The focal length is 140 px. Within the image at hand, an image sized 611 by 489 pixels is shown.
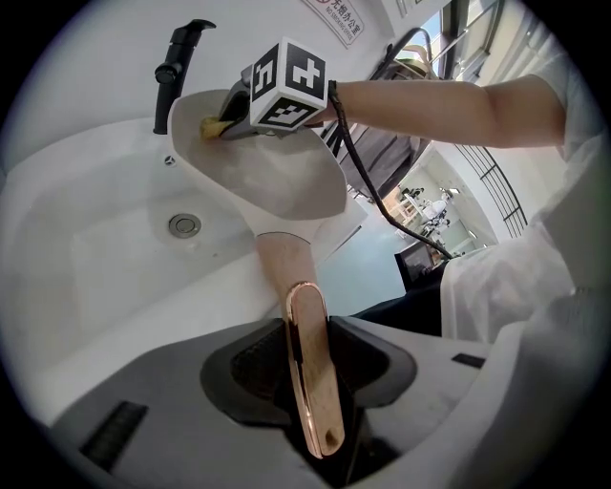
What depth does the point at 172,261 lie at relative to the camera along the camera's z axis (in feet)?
0.603

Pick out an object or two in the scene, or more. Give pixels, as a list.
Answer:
- pan (287, 182)

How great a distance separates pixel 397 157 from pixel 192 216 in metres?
0.833

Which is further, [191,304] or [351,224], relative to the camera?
[351,224]

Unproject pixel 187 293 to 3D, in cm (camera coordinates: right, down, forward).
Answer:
(-17.0, 6.7, 16.8)

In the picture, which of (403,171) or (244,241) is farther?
(403,171)

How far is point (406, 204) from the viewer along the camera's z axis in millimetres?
2709

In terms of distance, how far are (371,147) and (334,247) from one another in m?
0.710

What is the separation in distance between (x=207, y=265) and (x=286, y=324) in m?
0.186

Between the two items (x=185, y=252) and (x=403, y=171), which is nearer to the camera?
(x=185, y=252)

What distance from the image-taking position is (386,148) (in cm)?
57.4

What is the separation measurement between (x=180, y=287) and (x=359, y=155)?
88.0cm

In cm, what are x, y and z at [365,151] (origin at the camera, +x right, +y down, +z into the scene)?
(31.1, -50.1, 63.9)

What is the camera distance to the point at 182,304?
0.156m

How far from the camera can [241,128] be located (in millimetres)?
173

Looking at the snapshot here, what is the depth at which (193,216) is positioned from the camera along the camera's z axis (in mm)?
244

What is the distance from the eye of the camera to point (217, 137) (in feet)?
0.635

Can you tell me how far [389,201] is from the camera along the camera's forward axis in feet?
9.507
